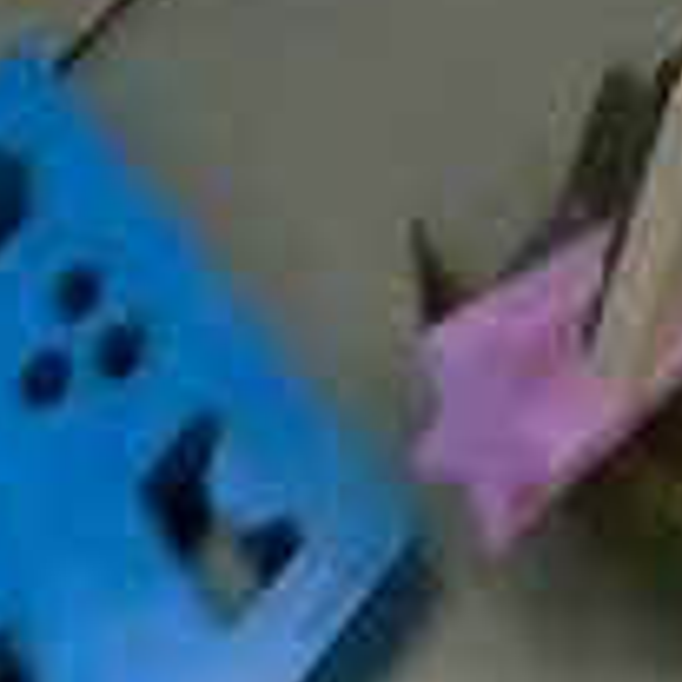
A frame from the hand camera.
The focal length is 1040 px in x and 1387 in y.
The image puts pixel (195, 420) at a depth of 33.7 centimeters.
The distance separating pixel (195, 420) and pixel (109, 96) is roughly 17.1 centimeters.
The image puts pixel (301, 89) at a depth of 44.4 centimeters.
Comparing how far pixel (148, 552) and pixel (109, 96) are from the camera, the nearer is pixel (148, 552).
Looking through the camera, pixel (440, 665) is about 34.4 centimeters away.
